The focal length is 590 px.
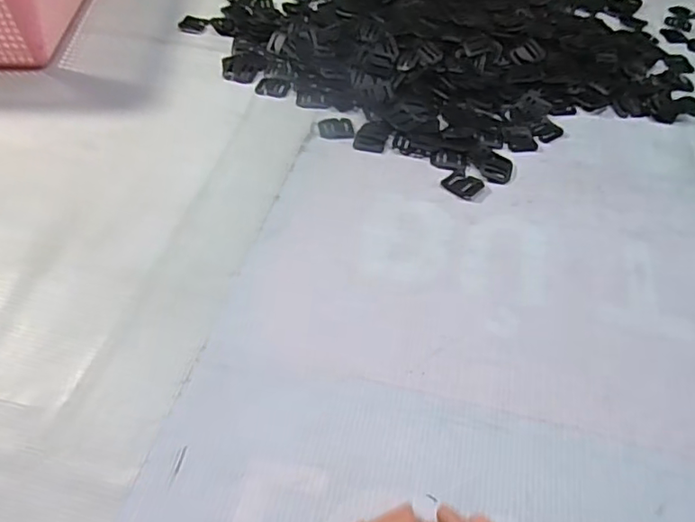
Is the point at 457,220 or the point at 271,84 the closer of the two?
the point at 457,220

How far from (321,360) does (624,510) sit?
211 mm

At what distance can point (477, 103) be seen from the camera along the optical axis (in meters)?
0.638

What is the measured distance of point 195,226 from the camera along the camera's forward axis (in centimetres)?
50.3

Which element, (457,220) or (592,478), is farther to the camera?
(457,220)

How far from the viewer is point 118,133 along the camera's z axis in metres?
0.590

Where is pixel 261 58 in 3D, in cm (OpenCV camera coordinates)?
(-10.1, -23.7, 68.7)

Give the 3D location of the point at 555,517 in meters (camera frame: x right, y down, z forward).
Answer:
(0.123, 0.152, 0.349)

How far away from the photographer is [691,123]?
0.642m

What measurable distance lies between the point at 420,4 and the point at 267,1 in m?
0.208

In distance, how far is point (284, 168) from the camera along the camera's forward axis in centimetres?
56.1

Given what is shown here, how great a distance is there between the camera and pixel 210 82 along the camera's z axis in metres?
0.653

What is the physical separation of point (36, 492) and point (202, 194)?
274 millimetres

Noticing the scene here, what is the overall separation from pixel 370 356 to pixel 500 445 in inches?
4.14

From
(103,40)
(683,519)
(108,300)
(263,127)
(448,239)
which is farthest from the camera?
(103,40)

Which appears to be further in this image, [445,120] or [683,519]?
[445,120]

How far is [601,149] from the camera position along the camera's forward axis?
0.602 metres

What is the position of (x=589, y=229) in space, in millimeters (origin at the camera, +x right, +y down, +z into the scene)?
(213, -27, 518)

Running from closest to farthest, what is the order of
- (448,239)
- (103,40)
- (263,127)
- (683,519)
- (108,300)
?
(683,519)
(108,300)
(448,239)
(263,127)
(103,40)

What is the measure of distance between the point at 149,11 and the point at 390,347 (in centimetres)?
58.0

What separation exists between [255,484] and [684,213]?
442 millimetres

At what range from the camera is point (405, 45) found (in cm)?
67.1

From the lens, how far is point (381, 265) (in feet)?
1.568
